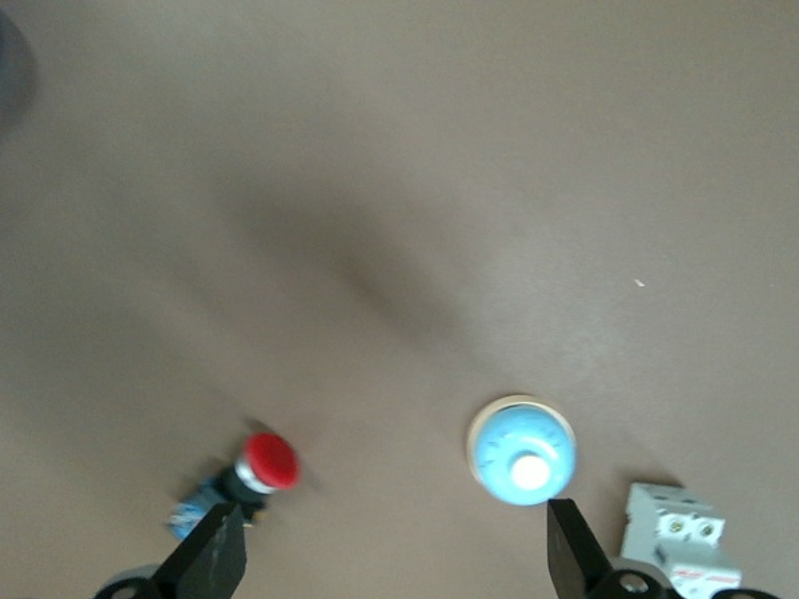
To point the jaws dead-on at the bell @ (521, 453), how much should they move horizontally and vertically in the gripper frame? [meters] 0.062 m to the right / 0.026 m down
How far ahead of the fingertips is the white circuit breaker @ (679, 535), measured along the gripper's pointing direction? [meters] approx. 0.106 m
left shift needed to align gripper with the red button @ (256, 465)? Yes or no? yes
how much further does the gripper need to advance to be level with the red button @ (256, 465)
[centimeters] approx. 12.8 cm
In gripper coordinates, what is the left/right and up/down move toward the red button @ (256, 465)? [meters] 0.087 m to the left / 0.038 m down
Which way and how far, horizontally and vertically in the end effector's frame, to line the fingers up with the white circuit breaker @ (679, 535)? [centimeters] 14.8 cm to the right / 7.0 cm down
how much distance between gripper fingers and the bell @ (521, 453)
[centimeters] approx. 13.3 cm
